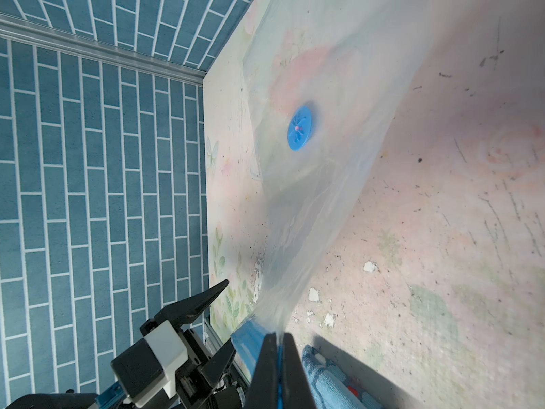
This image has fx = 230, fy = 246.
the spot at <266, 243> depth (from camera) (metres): 0.405
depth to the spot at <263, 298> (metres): 0.414
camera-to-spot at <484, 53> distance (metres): 0.158
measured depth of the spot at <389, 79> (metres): 0.214
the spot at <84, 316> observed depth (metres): 0.584
